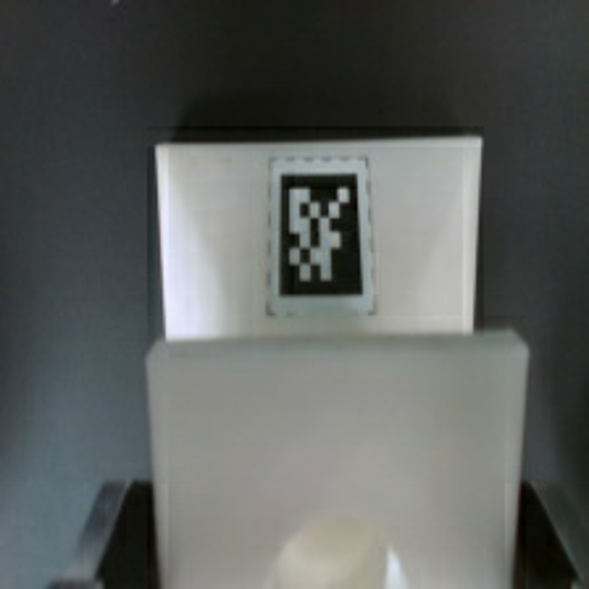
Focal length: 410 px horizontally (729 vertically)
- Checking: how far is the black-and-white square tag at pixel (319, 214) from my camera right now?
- The black-and-white square tag at pixel (319, 214) sits 10.8 cm from the camera.
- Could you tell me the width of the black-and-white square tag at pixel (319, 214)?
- The black-and-white square tag at pixel (319, 214) has a width of 2.6 cm.
